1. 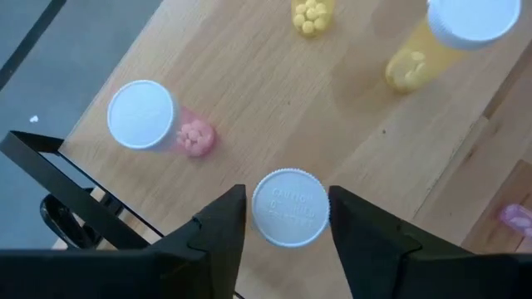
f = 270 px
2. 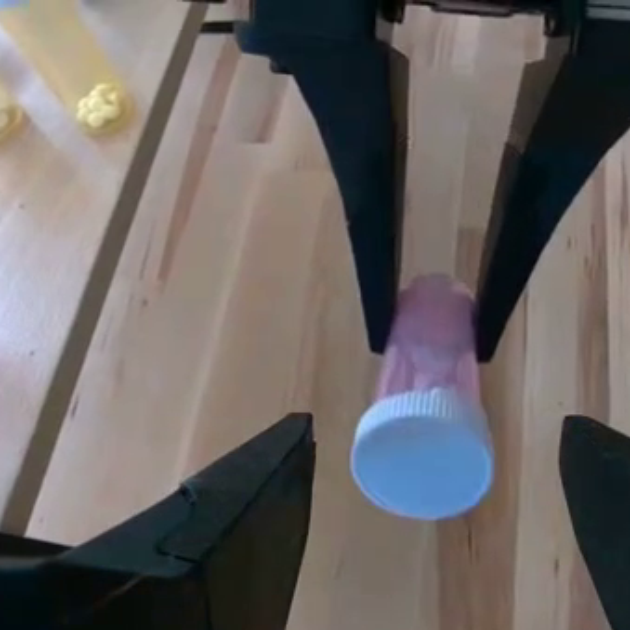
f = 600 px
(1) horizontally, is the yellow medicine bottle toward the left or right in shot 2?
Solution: Left.
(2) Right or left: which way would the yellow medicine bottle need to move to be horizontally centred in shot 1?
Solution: Left.
